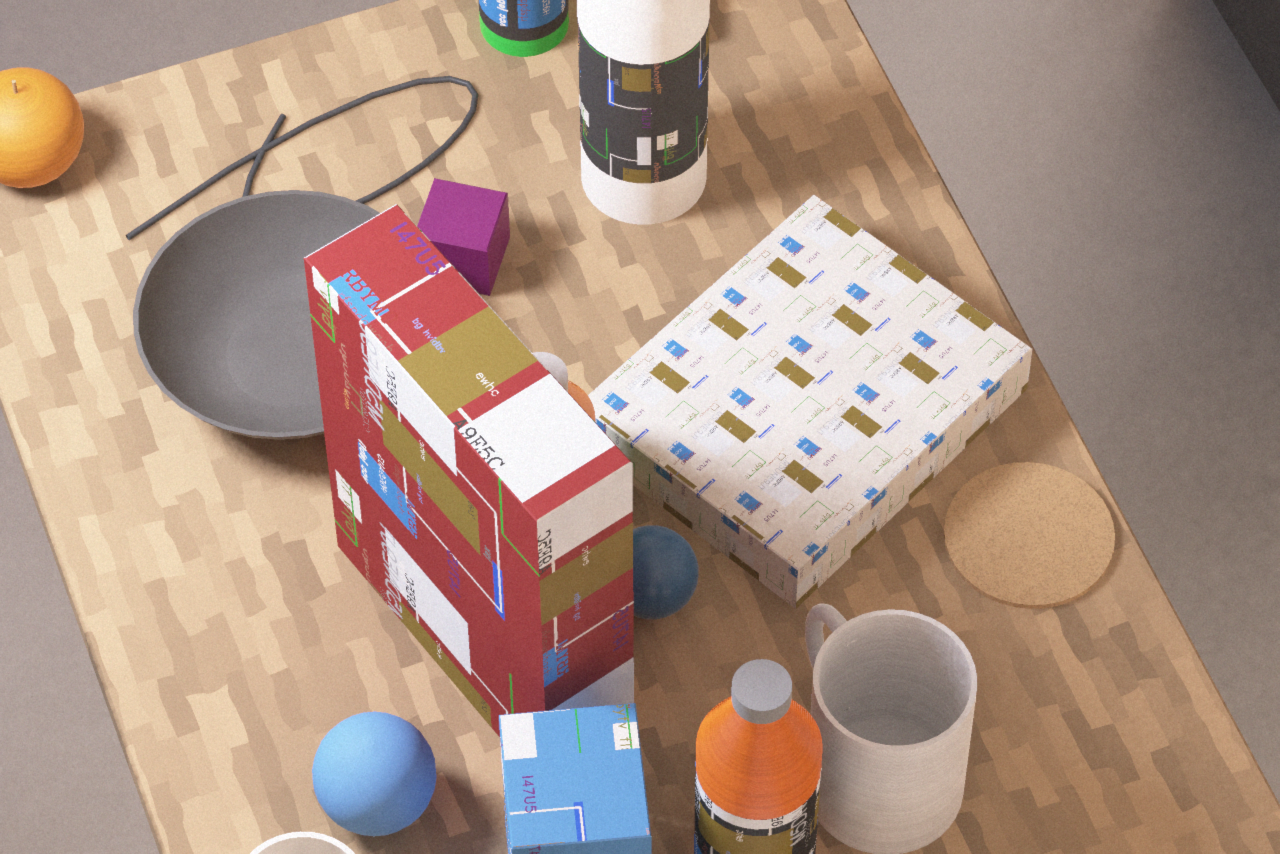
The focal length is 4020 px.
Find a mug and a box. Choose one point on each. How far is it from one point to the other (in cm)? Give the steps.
Mug: pixel (896, 704), depth ≈ 220.4 cm
Box: pixel (808, 398), depth ≈ 229.3 cm
Difference in the image plane ≈ 17.4 cm
Depth difference = 229.3 - 220.4 = 8.9 cm
Total distance = √(difference in the image plane² + depth difference²) = √(17.4² + 8.9²) = 19.5 cm
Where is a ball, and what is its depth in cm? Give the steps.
Pixel: (374, 773)
Edges: (312, 774), (435, 774)
Span in the image = 435 - 312 = 123 px
Physical span ≈ 6.5 cm
Distance = focal length × physical span / span in the image = 4020 × 6.5 / 123 = 212.4 cm
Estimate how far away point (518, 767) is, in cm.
206.5
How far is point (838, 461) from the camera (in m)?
2.27
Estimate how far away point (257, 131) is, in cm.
245.8
